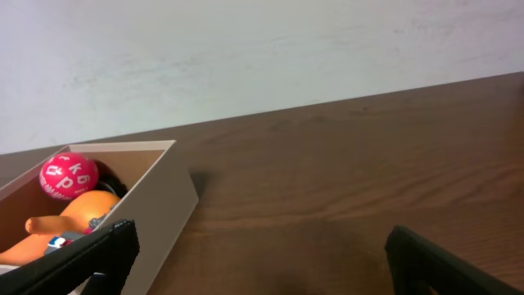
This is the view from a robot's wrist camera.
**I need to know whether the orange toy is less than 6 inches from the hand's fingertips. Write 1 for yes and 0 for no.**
0

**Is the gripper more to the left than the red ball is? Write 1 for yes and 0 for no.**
0

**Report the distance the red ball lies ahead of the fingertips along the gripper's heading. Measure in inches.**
8.7

